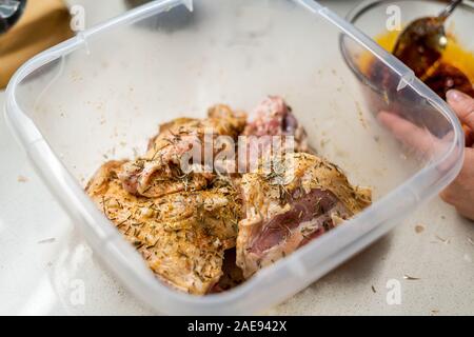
Work out how long the marinated chicken meat near (220, 199) is. In meters, please. A rough figure will do. Just the number. 0.19
How far back from the lens is the marinated chicken meat near (220, 199)? In meters, please. A rough figure will do. Just the number. 0.61
